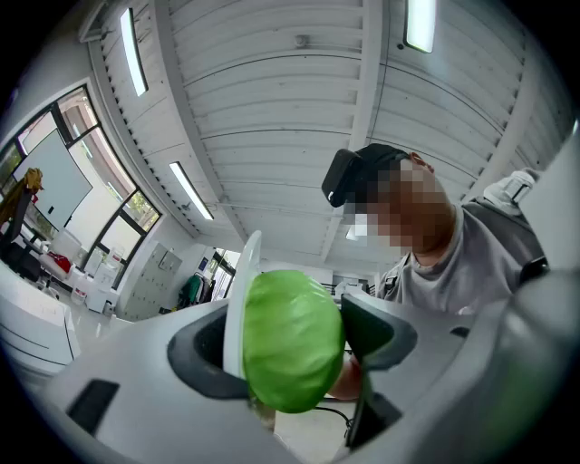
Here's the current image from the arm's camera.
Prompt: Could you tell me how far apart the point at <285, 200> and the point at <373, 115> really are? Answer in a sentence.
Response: That's roughly 1.60 metres.

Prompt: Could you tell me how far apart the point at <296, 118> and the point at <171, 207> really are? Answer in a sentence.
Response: That's roughly 3.56 metres.

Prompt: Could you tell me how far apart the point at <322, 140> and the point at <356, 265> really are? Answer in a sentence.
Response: That's roughly 2.98 metres.

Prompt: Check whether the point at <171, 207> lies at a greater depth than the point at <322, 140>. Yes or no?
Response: yes

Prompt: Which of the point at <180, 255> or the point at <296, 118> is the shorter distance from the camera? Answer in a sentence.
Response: The point at <296, 118> is nearer the lens.

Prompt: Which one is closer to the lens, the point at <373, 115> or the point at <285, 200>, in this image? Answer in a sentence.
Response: The point at <373, 115> is closer.

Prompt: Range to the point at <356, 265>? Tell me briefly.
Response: About 3.23 metres from the camera.

